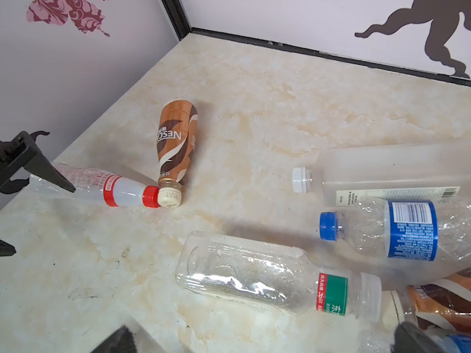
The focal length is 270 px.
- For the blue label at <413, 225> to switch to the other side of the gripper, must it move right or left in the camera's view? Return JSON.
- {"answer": "left"}
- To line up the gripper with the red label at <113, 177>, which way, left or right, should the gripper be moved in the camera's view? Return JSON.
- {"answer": "left"}
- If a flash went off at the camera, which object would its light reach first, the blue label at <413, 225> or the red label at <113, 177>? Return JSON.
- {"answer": "the blue label"}
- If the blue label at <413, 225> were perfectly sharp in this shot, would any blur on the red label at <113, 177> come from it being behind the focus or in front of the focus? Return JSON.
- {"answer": "behind the focus"}
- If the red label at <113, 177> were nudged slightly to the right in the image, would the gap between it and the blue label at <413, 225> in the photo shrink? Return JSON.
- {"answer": "yes"}
